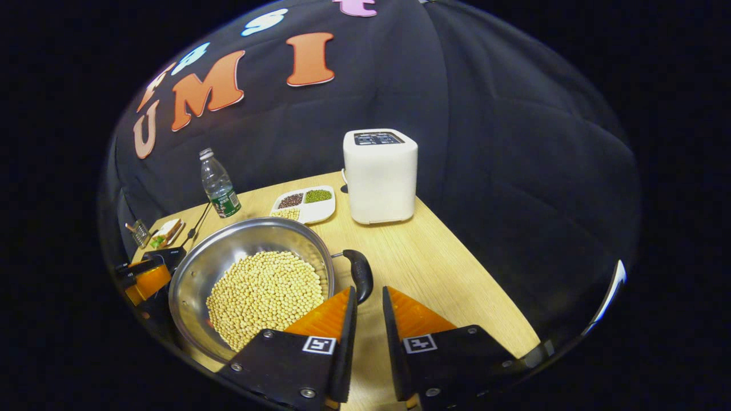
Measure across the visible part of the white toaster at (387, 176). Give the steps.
Real span ≈ 10.8 cm
Edges: (344, 176), (417, 176)
Span in pixels = 417 − 344 = 73 px
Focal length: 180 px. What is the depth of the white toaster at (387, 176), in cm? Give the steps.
Distance = focal length × real span / span in pixels = 180 × 10.8 / 73 = 26.6 cm
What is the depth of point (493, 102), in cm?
37.2
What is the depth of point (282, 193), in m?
0.462
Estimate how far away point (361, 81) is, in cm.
46.3
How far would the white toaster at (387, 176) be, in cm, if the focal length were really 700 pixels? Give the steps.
Distance = focal length × real span / span in pixels = 700 × 10.8 / 73 = 103.6 cm
